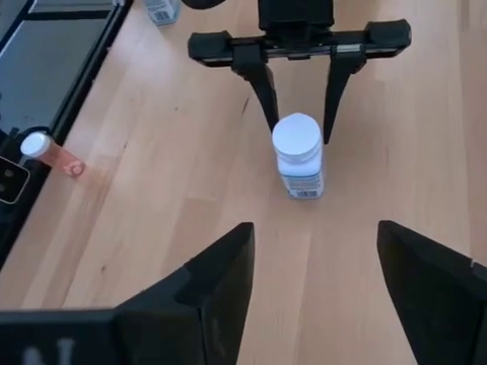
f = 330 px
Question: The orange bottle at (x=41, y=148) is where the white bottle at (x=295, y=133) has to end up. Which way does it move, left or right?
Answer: left

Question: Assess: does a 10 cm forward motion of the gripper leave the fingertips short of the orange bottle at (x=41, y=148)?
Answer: yes

